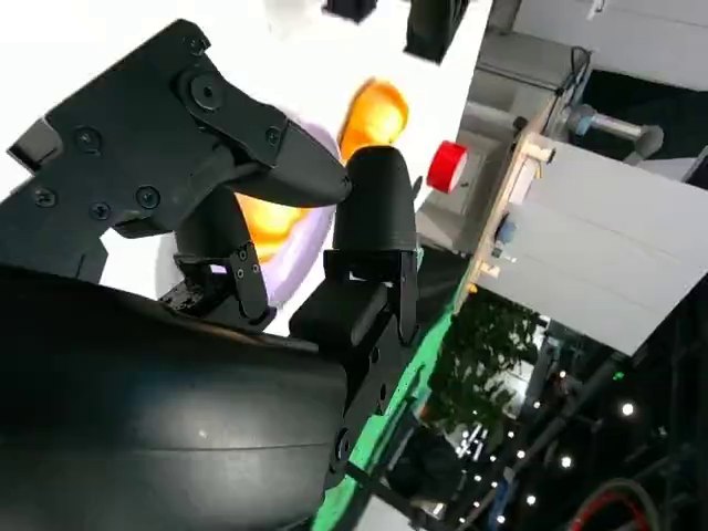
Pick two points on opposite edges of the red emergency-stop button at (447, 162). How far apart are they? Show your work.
Physical span ≈ 9.4 cm
Opposite edges: (435, 189), (457, 143)
Apparent span = √((457 − 435)² + (189 − 143)²) = 51 px
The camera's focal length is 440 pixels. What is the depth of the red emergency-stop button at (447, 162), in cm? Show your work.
Distance from the camera = focal length × physical span ÷ apparent span = 440 × 9.4 ÷ 51 = 81.1 cm
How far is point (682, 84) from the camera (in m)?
2.49
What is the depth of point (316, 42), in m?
0.34
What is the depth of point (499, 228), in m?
2.42
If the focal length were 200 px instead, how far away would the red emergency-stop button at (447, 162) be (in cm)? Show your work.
Distance from the camera = focal length × physical span ÷ apparent span = 200 × 9.4 ÷ 51 = 36.9 cm
